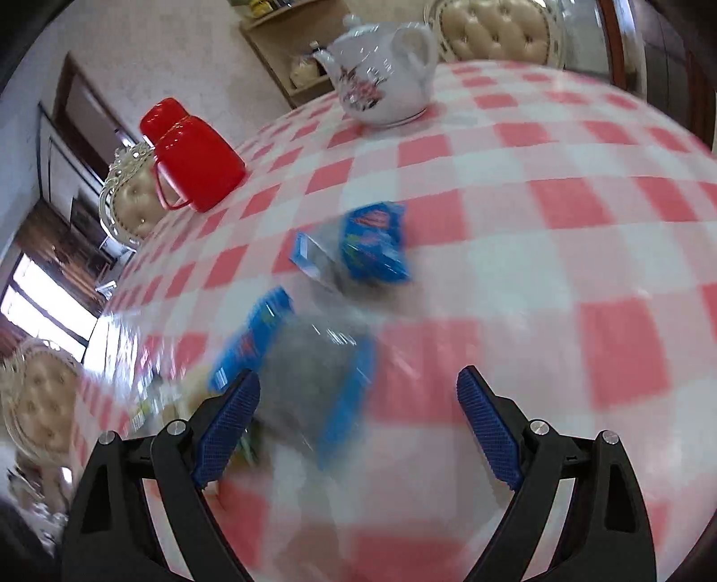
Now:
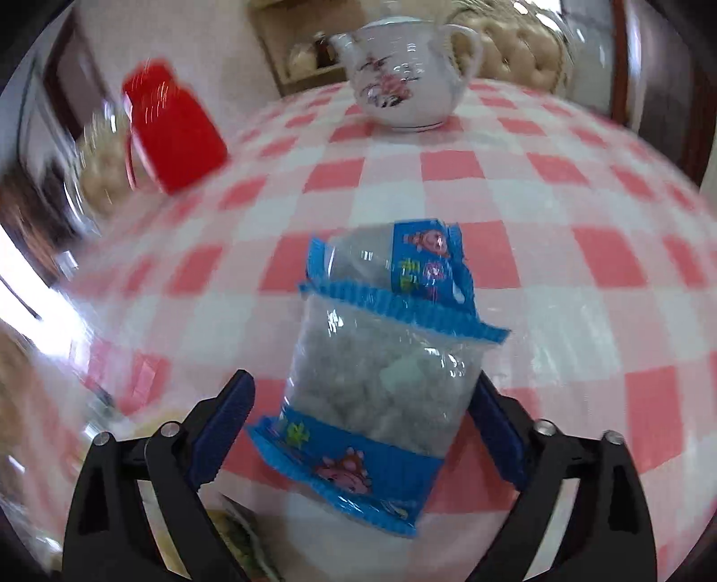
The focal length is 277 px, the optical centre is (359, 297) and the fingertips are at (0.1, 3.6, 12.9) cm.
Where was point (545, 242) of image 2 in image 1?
[499, 199]
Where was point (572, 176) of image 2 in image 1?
[539, 137]
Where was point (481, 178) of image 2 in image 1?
[448, 155]
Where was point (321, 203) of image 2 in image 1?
[318, 200]
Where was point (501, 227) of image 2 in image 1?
[458, 194]
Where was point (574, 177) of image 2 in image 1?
[540, 138]
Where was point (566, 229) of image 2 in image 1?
[523, 186]
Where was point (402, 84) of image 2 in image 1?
[373, 88]
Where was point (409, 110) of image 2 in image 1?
[386, 108]
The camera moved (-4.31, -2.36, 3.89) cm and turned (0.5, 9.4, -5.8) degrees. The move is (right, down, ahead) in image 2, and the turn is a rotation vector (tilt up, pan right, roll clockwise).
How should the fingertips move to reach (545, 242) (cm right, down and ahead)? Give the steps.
In image 1: (499, 199)
Lens distortion: too large to triangulate
Depth ≈ 14.7 cm
Right of the camera ≈ 12.1 cm
Down from the camera ≈ -3.5 cm
Offset = (right, down, depth) − fingertips = (12.1, -3.5, 14.7) − (0.1, 3.6, 12.9) = (12.0, -7.1, 1.8) cm
Between the fingers? no
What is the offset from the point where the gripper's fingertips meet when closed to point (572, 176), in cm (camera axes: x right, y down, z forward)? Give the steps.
In image 1: (539, 137)
Lens distortion: too large to triangulate
Depth ≈ 18.0 cm
Right of the camera ≈ 19.8 cm
Down from the camera ≈ -11.2 cm
Offset = (right, down, depth) − fingertips = (19.8, -11.2, 18.0) − (0.1, 3.6, 12.9) = (19.7, -14.8, 5.1) cm
Between the fingers? no
